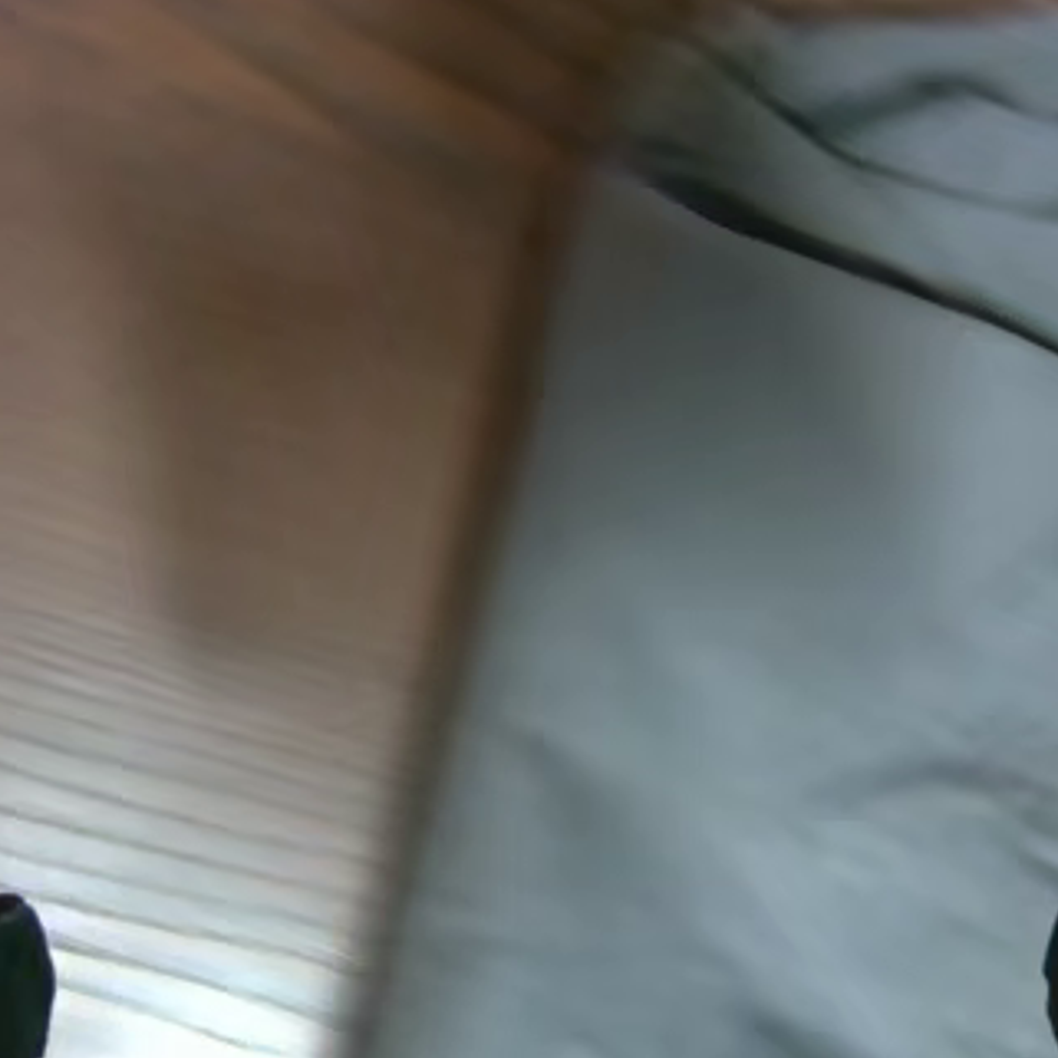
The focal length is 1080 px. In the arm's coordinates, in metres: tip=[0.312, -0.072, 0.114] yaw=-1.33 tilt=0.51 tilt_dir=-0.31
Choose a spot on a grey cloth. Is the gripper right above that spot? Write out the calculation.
Grey cloth: pixel (1046, 482)
Spot straight below the gripper: (372, 722)
Error right in the picture ≈ 0.160 m
Error up in the picture ≈ 0.051 m
Picture right, in the arm's axes = (cos(yaw), sin(yaw)) = (cos(-1.33), sin(-1.33)) = (0.238, -0.971)
Picture up, in the arm's axes = (-sin(yaw), cos(yaw)) = (0.971, 0.238)
Move = error right · picture right + error up · picture up = 0.160 · (0.238, -0.971) + 0.051 · (0.971, 0.238) = (0.088, -0.143) m
Target = tip + move = (0.312, -0.072) + (0.088, -0.143) = (0.400, -0.215) m
Length of the move = √(0.088² + (-0.143)²) = 0.168 m
Lined up (within 0.02 m)? 0.168 ≥ 0.02, so no
